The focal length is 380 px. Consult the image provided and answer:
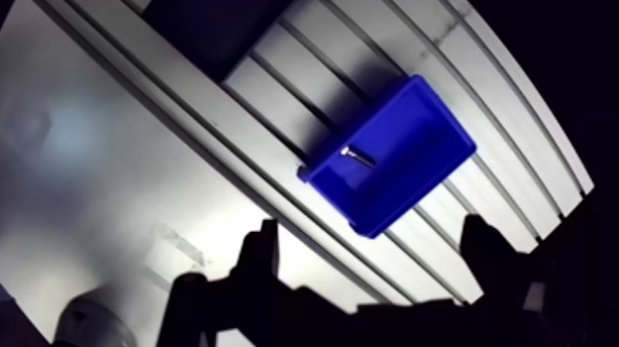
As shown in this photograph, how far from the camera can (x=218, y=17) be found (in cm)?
39.3

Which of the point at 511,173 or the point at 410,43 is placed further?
the point at 511,173

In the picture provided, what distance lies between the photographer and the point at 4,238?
48.7 cm

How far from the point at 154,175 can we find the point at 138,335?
295mm

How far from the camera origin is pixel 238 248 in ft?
1.573

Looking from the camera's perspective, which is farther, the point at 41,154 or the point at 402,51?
the point at 41,154

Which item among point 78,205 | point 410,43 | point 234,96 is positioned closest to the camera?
point 410,43

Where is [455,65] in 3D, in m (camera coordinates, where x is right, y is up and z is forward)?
(0.171, 0.127, 0.412)

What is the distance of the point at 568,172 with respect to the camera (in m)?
0.454

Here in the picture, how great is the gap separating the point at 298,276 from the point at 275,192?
0.117 metres

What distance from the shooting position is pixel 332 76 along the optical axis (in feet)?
1.382

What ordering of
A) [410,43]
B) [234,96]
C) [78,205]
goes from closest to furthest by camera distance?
[410,43] → [234,96] → [78,205]

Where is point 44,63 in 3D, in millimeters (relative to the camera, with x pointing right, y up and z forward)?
(-350, 148, 398)

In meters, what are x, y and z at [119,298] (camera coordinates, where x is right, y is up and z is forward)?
(-0.297, -0.195, 0.517)

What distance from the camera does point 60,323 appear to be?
490 millimetres

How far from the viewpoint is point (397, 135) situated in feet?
1.440

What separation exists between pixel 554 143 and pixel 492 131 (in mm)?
108

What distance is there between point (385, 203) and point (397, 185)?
0.026 meters

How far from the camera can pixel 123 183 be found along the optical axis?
17.86 inches

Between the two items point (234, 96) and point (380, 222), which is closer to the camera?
point (380, 222)

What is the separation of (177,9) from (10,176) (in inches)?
14.45

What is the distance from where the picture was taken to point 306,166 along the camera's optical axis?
0.434 metres

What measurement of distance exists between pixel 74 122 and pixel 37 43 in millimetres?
127
